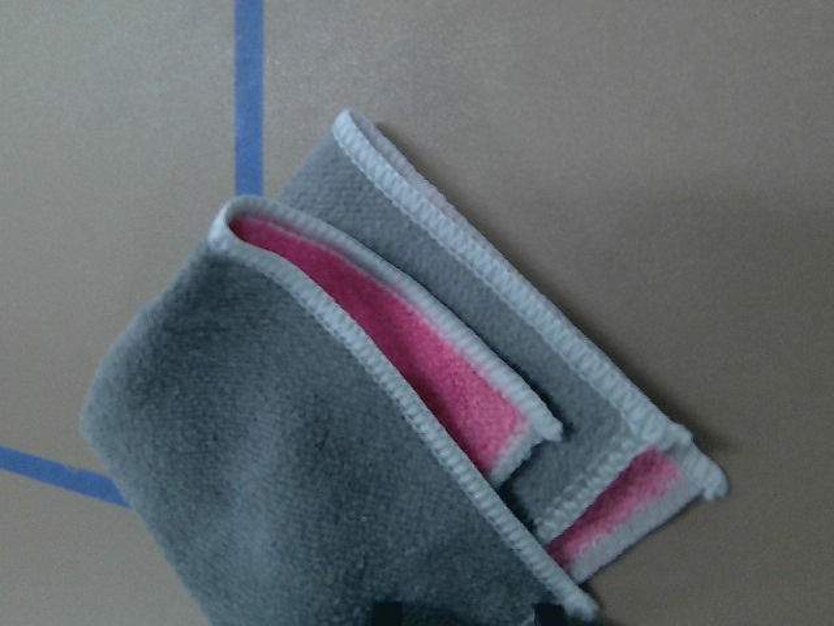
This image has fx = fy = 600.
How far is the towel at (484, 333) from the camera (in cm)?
14.5
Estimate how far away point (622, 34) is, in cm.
13.3
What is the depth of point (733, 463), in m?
0.13
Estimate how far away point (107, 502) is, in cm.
22.2
